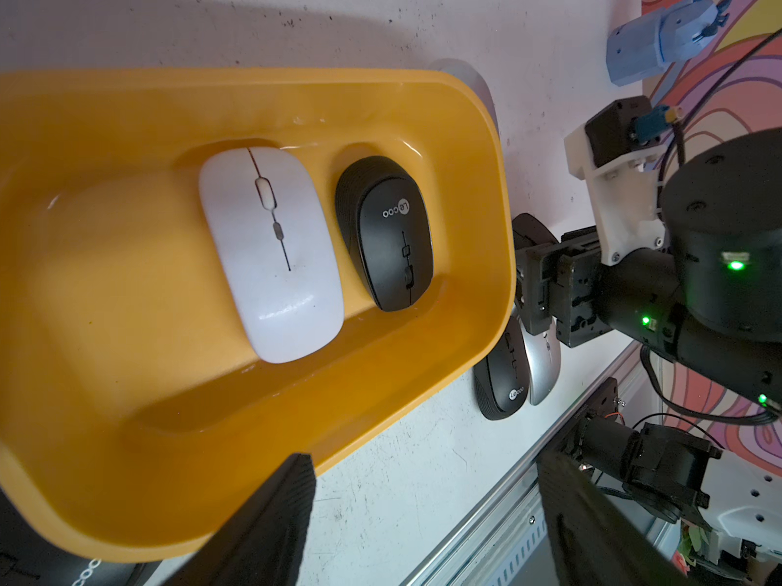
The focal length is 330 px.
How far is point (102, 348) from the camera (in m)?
0.152
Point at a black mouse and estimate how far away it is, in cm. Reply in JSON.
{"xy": [379, 200], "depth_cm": 19.9}
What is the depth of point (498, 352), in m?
0.300
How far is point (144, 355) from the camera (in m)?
0.163
